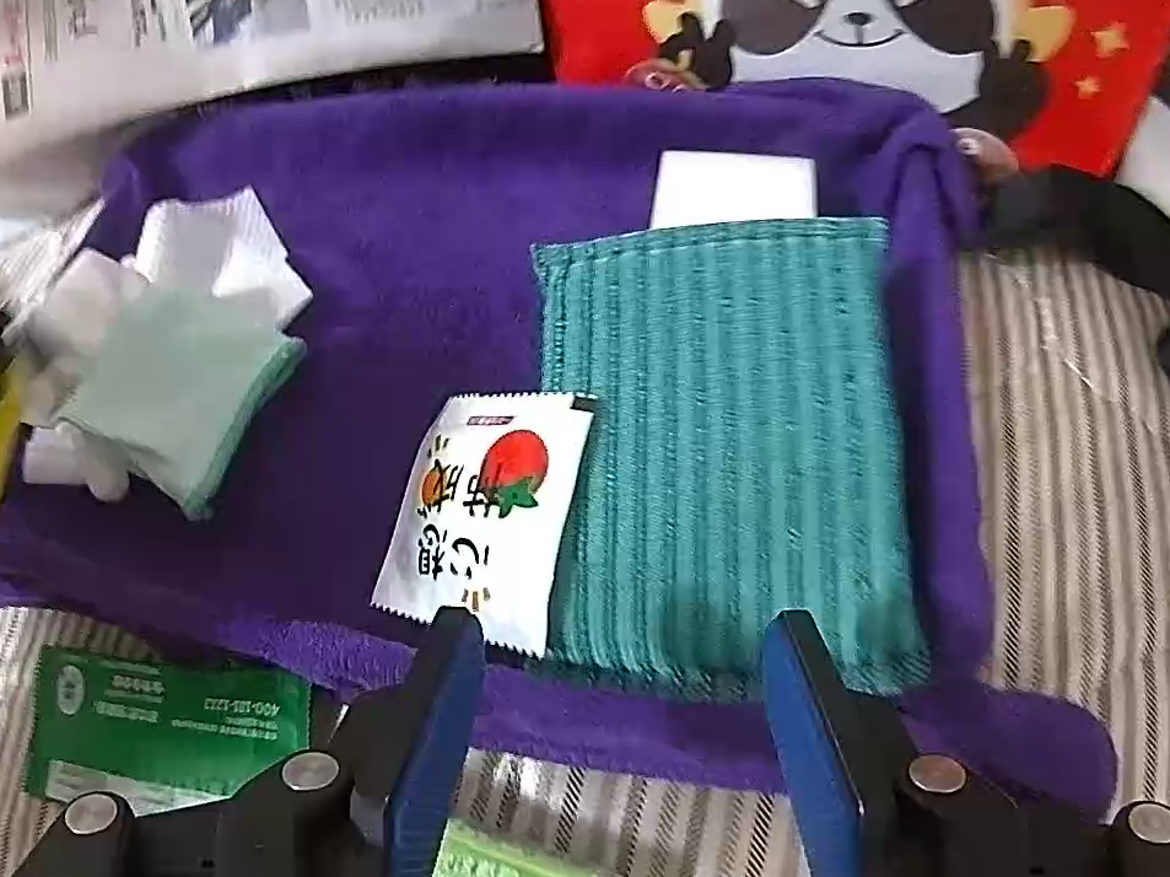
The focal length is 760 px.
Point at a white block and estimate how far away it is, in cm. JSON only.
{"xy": [738, 190], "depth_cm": 22.6}
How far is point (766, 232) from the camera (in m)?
0.187
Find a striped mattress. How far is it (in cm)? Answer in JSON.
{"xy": [1162, 706], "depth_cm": 16.7}
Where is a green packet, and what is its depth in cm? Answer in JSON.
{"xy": [167, 725], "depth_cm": 18.6}
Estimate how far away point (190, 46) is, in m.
0.257
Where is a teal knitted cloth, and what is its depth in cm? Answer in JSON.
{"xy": [732, 448], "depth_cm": 17.1}
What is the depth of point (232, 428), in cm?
21.6
